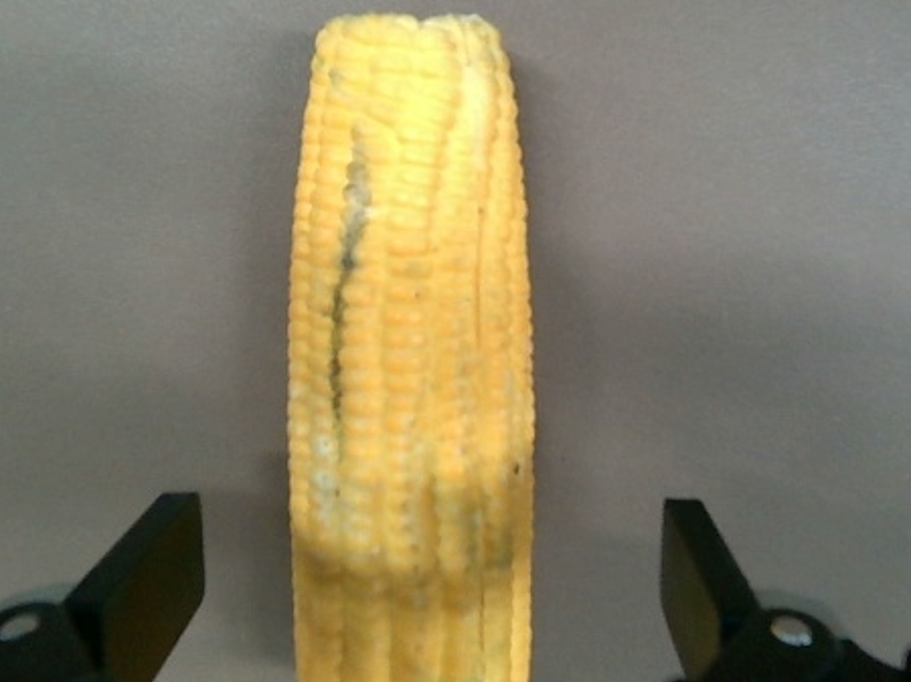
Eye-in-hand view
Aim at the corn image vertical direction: up
